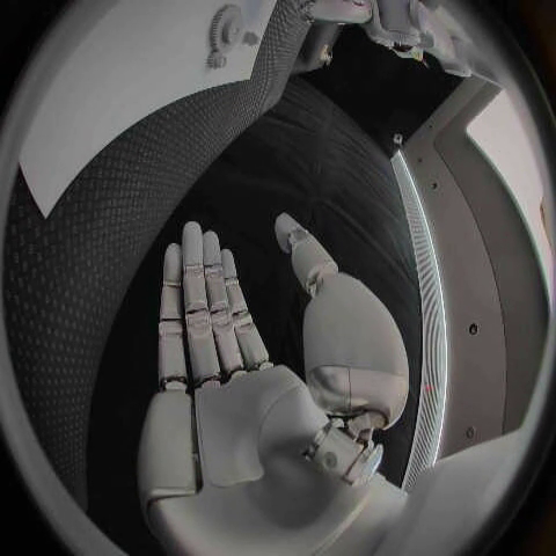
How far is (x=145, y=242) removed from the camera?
19.9 centimetres

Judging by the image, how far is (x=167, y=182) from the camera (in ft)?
0.640

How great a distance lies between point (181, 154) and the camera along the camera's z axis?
19.5cm

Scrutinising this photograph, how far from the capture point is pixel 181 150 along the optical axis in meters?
0.189

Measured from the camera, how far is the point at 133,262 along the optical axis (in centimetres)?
18.3

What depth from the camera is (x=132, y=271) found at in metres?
0.186

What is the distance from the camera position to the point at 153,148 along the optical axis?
0.443ft

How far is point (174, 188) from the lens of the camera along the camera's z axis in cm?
22.0
